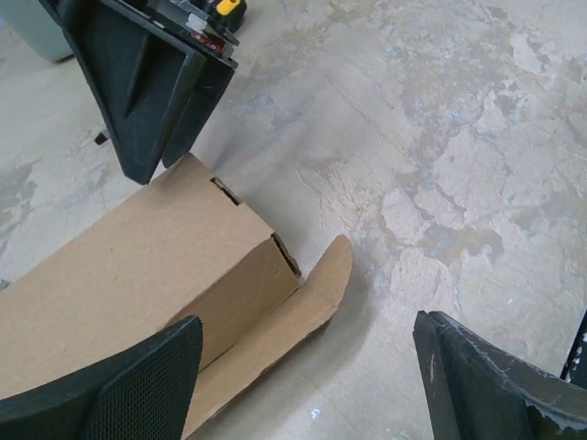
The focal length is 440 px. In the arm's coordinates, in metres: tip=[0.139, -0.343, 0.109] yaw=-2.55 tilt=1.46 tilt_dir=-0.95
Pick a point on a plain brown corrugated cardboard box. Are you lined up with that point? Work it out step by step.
Plain brown corrugated cardboard box: pixel (180, 255)
Spot straight below the gripper: (361, 400)
Error right in the image ≈ -0.084 m
Error up in the image ≈ 0.064 m
Image right, in the arm's axes = (cos(yaw), sin(yaw)) = (cos(-2.55), sin(-2.55)) = (-0.830, -0.558)
Image up, in the arm's axes = (-sin(yaw), cos(yaw)) = (0.558, -0.830)
Move = error right × image right + error up × image up = -0.084 × (-0.830, -0.558) + 0.064 × (0.558, -0.830) = (0.105, -0.006) m
Target = tip + move = (0.139, -0.343) + (0.105, -0.006) = (0.244, -0.349) m
Distance to move = √(0.105² + (-0.006)²) = 0.105 m
Lined up (within 0.02 m)? 0.105 ≥ 0.02, so no
